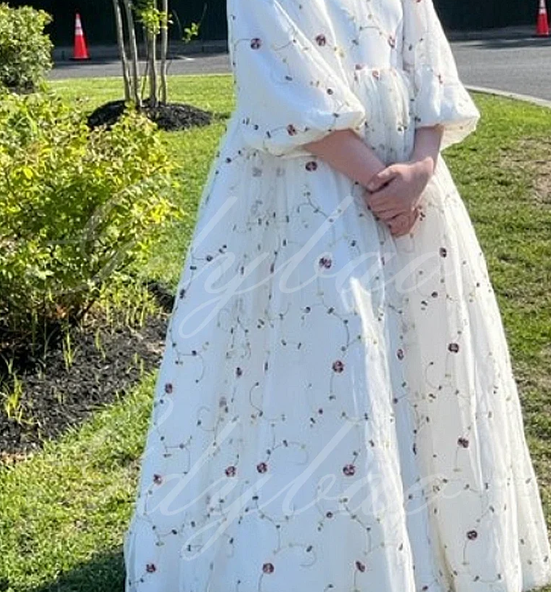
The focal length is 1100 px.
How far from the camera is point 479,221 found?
6664mm

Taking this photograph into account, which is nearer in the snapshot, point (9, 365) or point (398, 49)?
point (398, 49)

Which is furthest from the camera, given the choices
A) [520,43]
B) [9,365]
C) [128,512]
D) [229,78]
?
[520,43]

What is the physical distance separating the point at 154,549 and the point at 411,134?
1228 mm

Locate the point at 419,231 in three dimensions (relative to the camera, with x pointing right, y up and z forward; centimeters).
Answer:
(34, 15, 264)

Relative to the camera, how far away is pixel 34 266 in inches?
172

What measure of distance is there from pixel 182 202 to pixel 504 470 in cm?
502

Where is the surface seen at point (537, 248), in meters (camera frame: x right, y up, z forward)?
(1.44, 0.26, 6.08)

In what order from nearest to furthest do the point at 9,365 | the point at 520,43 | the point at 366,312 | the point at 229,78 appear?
the point at 366,312
the point at 9,365
the point at 229,78
the point at 520,43

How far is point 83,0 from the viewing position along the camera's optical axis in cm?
2625

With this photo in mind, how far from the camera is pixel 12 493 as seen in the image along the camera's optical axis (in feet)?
12.2

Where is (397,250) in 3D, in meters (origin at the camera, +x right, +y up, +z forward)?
(0.29, 0.11, 2.62)

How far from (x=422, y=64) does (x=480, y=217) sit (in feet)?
13.6

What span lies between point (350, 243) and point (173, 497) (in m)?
0.80

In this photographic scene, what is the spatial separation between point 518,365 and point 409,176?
7.54 ft

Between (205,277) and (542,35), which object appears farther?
(542,35)

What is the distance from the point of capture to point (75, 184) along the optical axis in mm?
4664

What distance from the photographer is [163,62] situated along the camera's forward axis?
36.6 feet

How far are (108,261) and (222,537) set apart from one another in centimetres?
247

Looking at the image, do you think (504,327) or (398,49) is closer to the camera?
(398,49)

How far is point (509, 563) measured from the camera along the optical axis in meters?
2.70

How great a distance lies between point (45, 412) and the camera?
4.32m

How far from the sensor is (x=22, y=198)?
449 centimetres
